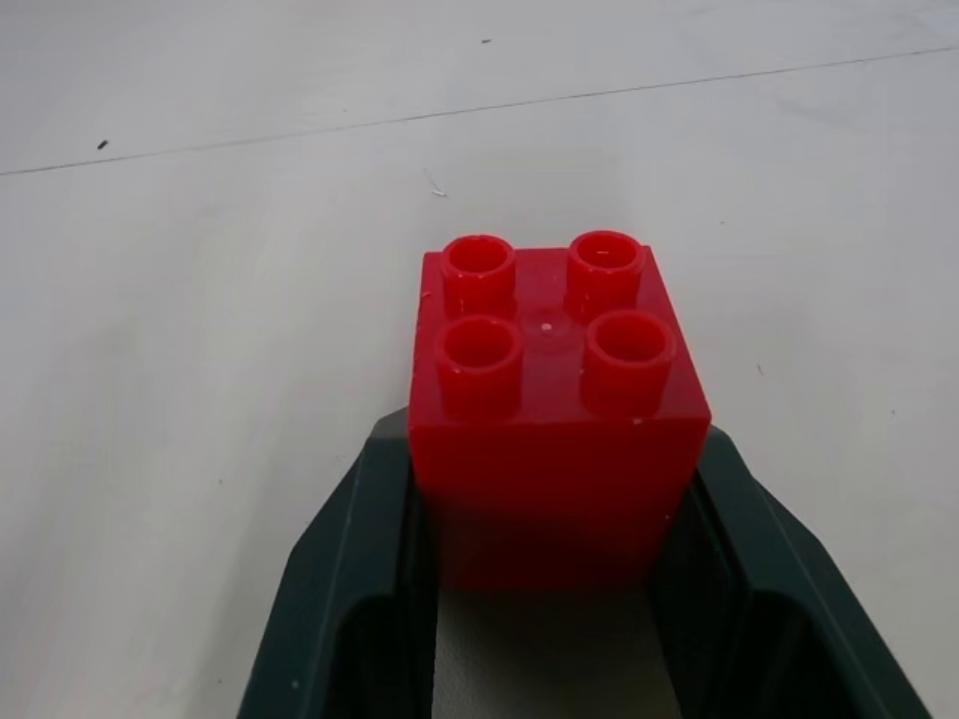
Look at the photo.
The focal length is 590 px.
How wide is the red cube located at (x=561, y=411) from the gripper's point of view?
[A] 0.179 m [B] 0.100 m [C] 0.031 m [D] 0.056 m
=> C
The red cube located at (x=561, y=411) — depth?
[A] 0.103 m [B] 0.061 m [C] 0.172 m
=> B
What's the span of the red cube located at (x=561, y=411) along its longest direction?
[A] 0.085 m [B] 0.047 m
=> B
